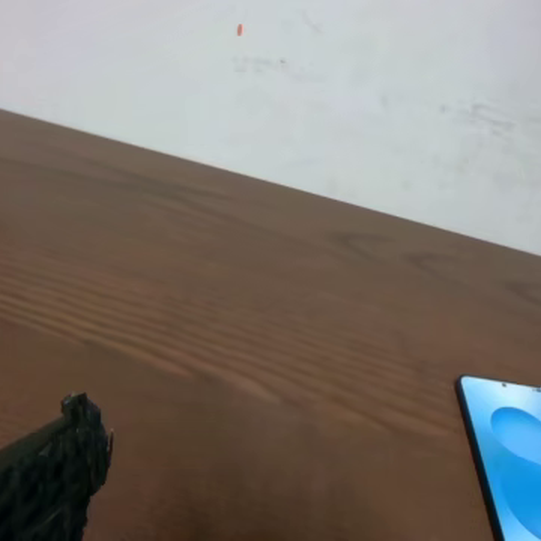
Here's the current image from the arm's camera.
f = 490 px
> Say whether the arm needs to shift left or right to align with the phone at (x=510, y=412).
Looks like right.
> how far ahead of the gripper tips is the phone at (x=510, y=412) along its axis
197 millimetres or so.
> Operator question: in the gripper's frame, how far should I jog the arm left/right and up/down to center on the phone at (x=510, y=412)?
It's 130 millimetres right and 171 millimetres down in the gripper's frame.
